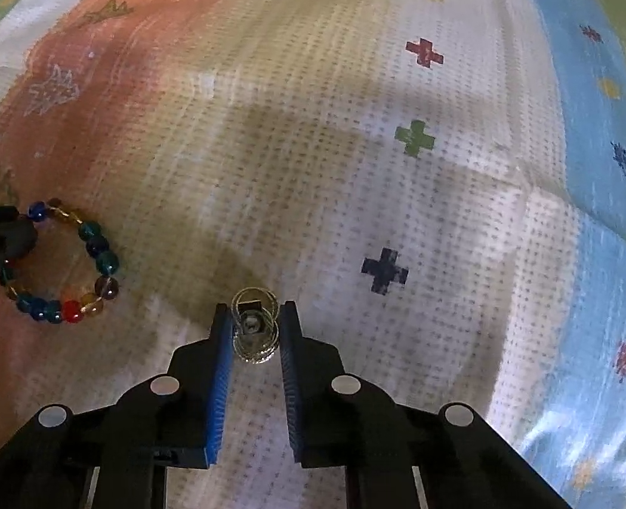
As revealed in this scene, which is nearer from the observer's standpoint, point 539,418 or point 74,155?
point 539,418

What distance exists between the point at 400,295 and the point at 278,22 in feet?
0.47

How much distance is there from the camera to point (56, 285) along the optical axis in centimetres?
12.4

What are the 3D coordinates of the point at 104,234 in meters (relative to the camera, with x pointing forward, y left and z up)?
(0.131, 0.083, 0.007)

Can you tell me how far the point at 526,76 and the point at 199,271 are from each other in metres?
0.20

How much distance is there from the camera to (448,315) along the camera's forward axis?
0.412 ft

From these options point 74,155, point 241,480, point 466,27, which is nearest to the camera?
point 241,480

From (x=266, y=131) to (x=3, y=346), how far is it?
0.15 meters

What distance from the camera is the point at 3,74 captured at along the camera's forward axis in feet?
0.48

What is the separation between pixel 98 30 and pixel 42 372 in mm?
189

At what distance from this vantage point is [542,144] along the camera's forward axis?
14.9 cm

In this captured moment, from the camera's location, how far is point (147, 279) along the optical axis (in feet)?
0.41

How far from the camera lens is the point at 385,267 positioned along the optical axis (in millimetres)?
129

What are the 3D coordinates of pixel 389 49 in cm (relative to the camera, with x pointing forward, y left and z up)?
(15.8, -4.1, 9.9)

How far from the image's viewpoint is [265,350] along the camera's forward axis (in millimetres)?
121

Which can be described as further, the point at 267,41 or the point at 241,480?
the point at 267,41

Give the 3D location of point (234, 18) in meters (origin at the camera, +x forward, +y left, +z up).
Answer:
(0.162, 0.038, 0.125)

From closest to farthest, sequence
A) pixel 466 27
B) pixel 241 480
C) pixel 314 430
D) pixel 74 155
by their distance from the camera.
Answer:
pixel 314 430 < pixel 241 480 < pixel 74 155 < pixel 466 27

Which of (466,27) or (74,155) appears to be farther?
(466,27)

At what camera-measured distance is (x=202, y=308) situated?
0.408ft

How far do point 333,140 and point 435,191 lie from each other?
46 millimetres

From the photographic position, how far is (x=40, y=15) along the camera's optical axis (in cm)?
16.2

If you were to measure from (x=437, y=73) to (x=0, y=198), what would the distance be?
225 mm
